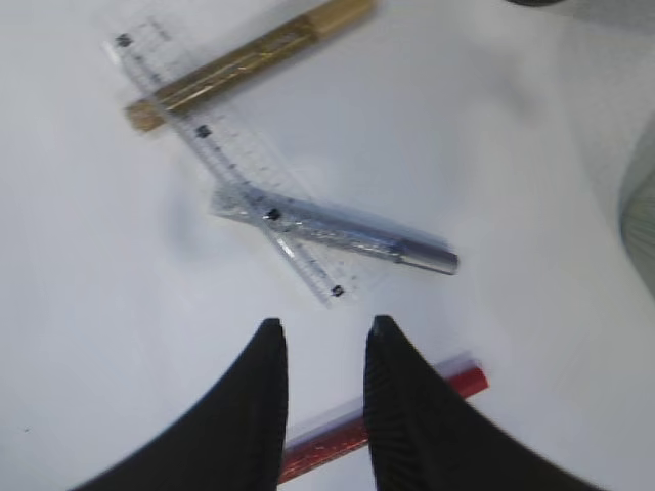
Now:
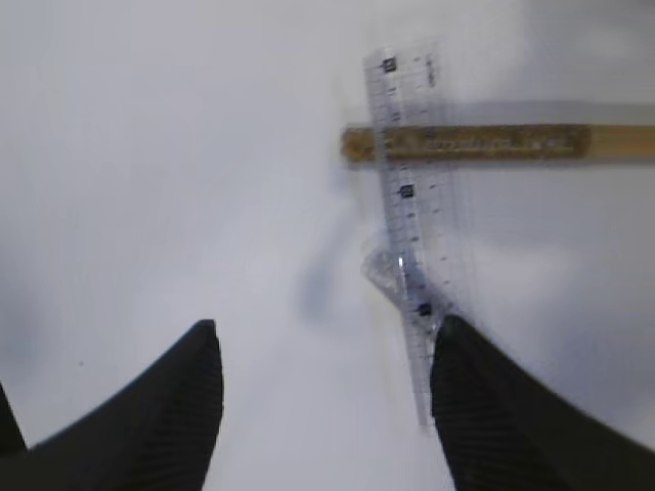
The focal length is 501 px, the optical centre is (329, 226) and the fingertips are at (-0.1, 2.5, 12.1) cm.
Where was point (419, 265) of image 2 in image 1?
[248, 183]
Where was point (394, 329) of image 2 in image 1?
[259, 241]
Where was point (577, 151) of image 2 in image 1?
[310, 37]
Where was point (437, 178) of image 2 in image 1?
[221, 109]
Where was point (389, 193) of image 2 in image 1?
[191, 140]
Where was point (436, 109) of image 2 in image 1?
[184, 56]
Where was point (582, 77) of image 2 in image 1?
out of view
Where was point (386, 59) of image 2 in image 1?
[120, 36]
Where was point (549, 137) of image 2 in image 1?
[281, 36]
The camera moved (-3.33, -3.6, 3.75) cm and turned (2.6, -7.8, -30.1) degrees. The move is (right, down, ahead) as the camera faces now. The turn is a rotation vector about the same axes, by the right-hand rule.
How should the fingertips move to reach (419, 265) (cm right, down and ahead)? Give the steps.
Match in image 1: (248, 183)
Lens distortion: small
Corrected for the turn = (248, 183) rotated by (-2.6, 7.8, 30.1) degrees = (340, 188)
Shift in x = 340 − 419 = -79 px
Pixels from centre = 340 − 329 = 11 px
Depth = (focal length × move right − pixels from centre × move ahead) / shift = (501 × (-3.33) − 11 × 3.75) / (-79) = (-1668.33 − 41.25) / (-79) = -1709.58 / (-79) = 21.6 cm
Right of the camera = (x − centre x) × depth / focal length = (419 − 329) × 21.6 / 501 = 3.9 cm
Down from the camera = (y − centre y) × depth / focal length = (265 − 226) × 21.6 / 501 = 1.7 cm
Offset = (right, down, depth) − fingertips = (3.9, 1.7, 21.6) − (-0.1, 2.5, 12.1) = (4.0, -0.8, 9.5) cm
Between the fingers? no
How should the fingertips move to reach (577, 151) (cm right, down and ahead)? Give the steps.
Match in image 1: (310, 37)
Lens distortion: small
Corrected for the turn = (310, 37) rotated by (-2.6, 7.8, 30.1) degrees = (467, 92)
Shift in x = 467 − 577 = -110 px
Pixels from centre = 467 − 329 = 138 px
Depth = (focal length × move right − pixels from centre × move ahead) / shift = (501 × (-3.33) − 138 × 3.75) / (-110) = (-1668.33 − 517.5) / (-110) = -2185.83 / (-110) = 19.9 cm
Right of the camera ≈ 9.7 cm
Down from the camera ≈ -2.9 cm
Offset = (right, down, depth) − fingertips = (9.7, -2.9, 19.9) − (-0.1, 2.5, 12.1) = (9.8, -5.4, 7.8) cm
Between the fingers? no
